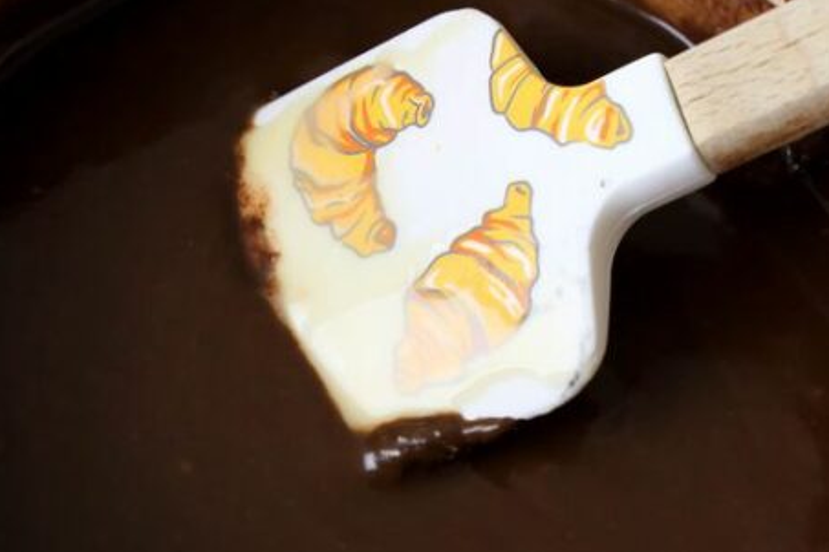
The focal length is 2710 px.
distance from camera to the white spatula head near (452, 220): 43 centimetres.
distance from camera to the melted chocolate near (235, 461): 42 centimetres.
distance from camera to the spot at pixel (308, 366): 43 centimetres.
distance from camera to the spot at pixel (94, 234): 44 centimetres.
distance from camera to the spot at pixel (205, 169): 45 centimetres.
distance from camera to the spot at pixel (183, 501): 42 centimetres.
